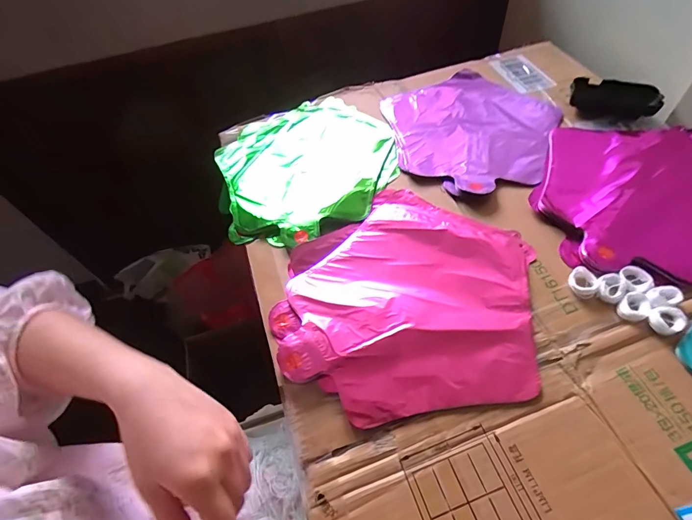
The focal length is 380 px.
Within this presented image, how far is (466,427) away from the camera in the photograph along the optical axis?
12.46 inches

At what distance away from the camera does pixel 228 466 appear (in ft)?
0.86

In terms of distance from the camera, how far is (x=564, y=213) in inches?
16.79

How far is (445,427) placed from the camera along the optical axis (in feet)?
1.04

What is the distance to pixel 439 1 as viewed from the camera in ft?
3.25

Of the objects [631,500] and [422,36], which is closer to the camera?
[631,500]

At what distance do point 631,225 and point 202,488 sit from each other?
0.47m

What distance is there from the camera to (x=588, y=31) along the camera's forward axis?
962 mm

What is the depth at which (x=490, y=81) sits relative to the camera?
0.60m

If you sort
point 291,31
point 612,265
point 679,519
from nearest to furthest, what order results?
point 679,519 < point 612,265 < point 291,31

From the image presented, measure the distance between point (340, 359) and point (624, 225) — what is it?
13.19 inches

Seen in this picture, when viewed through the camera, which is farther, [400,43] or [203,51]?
[400,43]

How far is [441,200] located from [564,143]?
0.20 metres

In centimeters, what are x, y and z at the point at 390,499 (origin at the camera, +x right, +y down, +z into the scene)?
(3.5, 18.5, 29.5)

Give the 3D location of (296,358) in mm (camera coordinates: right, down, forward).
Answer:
(-46, 90, 349)

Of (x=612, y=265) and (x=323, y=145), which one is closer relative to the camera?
(x=612, y=265)

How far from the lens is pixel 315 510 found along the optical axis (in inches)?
11.70

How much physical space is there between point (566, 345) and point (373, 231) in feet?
0.73

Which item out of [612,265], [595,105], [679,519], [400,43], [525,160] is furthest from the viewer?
[400,43]

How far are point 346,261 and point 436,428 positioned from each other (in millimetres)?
187

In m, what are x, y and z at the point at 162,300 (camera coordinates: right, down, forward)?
(-0.451, 0.099, 0.936)

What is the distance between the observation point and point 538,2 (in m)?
0.91

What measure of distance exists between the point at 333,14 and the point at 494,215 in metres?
0.73
